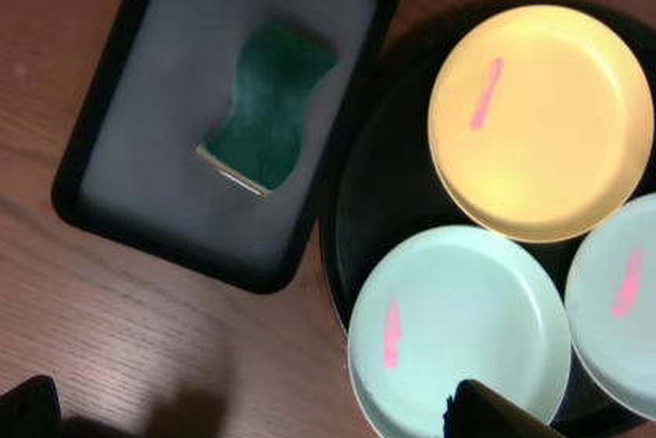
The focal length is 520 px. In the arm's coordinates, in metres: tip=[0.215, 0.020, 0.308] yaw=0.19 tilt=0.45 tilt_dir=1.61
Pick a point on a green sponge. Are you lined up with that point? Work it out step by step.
Green sponge: pixel (253, 151)
Where the gripper would land: (224, 259)
Gap right in the image ≈ 0.020 m
Gap up in the image ≈ 0.083 m
Image right, in the arm's axes = (cos(yaw), sin(yaw)) = (cos(0.19), sin(0.19)) = (0.982, 0.189)
Image up, in the arm's axes = (-sin(yaw), cos(yaw)) = (-0.189, 0.982)
Move = gap right · image right + gap up · image up = 0.020 · (0.982, 0.189) + 0.083 · (-0.189, 0.982) = (0.004, 0.085) m
Target = tip + move = (0.215, 0.020) + (0.004, 0.085) = (0.219, 0.105) m
Length of the move = √(0.004² + 0.085²) = 0.085 m
Lined up (within 0.02 m)? 0.085 ≥ 0.02, so no
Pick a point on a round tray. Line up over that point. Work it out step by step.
Round tray: pixel (389, 201)
Where the gripper would land: (224, 259)
Gap right in the image ≈ 0.133 m
Gap up in the image ≈ 0.048 m
Image right, in the arm's axes = (cos(yaw), sin(yaw)) = (cos(0.19), sin(0.19)) = (0.982, 0.189)
Image up, in the arm's axes = (-sin(yaw), cos(yaw)) = (-0.189, 0.982)
Move = gap right · image right + gap up · image up = 0.133 · (0.982, 0.189) + 0.048 · (-0.189, 0.982) = (0.122, 0.072) m
Target = tip + move = (0.215, 0.020) + (0.122, 0.072) = (0.337, 0.092) m
Length of the move = √(0.122² + 0.072²) = 0.142 m
Already lined up (within 0.02 m)? 0.142 ≥ 0.02, so no
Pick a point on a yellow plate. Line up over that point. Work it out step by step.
Yellow plate: pixel (541, 122)
Where the gripper would land: (224, 259)
Gap right in the image ≈ 0.257 m
Gap up in the image ≈ 0.114 m
Image right, in the arm's axes = (cos(yaw), sin(yaw)) = (cos(0.19), sin(0.19)) = (0.982, 0.189)
Image up, in the arm's axes = (-sin(yaw), cos(yaw)) = (-0.189, 0.982)
Move = gap right · image right + gap up · image up = 0.257 · (0.982, 0.189) + 0.114 · (-0.189, 0.982) = (0.231, 0.161) m
Target = tip + move = (0.215, 0.020) + (0.231, 0.161) = (0.446, 0.181) m
Length of the move = √(0.231² + 0.161²) = 0.282 m
Already lined up (within 0.02 m)? 0.282 ≥ 0.02, so no
